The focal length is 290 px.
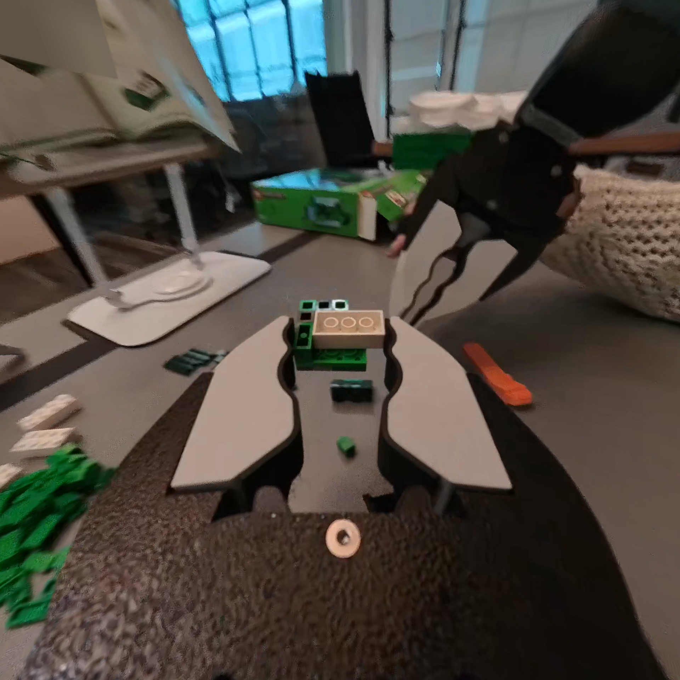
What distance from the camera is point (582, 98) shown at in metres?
0.120

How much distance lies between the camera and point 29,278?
2.215 metres

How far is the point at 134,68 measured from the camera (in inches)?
10.24

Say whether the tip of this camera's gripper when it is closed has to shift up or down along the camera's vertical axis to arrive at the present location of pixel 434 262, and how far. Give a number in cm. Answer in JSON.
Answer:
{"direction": "up", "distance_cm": 4.7}

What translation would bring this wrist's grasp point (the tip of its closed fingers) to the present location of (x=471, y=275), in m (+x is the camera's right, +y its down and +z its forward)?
(0.092, -0.036, 0.055)

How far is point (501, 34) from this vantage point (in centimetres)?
298.6

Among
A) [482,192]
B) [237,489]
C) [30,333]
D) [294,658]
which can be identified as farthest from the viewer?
[30,333]

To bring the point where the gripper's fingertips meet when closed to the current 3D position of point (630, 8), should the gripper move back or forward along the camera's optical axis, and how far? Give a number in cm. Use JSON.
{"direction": "back", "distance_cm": 4.4}

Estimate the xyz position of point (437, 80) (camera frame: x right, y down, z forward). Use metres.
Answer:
(1.175, -3.135, 3.447)

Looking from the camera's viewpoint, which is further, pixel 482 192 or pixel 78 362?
pixel 78 362

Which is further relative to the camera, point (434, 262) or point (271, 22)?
point (271, 22)

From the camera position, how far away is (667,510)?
153mm

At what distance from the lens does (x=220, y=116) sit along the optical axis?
15.09 inches

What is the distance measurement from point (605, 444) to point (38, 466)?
1.256 feet

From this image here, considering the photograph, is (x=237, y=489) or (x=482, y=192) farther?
(x=482, y=192)

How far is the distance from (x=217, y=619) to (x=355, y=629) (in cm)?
2.0

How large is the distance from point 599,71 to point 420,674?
0.606ft

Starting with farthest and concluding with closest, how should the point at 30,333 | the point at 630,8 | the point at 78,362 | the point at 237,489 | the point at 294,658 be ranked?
1. the point at 30,333
2. the point at 78,362
3. the point at 630,8
4. the point at 237,489
5. the point at 294,658

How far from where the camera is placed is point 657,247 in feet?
0.769

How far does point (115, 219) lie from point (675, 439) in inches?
169.01

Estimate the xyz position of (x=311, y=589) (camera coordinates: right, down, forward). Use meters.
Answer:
(-0.004, 0.038, 0.044)

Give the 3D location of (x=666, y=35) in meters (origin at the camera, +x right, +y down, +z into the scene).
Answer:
(0.114, -0.106, 0.099)

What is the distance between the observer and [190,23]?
4.472 metres

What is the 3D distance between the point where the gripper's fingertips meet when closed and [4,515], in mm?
224

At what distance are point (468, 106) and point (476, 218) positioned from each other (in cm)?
52.0

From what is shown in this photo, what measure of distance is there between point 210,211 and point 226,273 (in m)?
3.256

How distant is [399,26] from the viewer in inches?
131.84
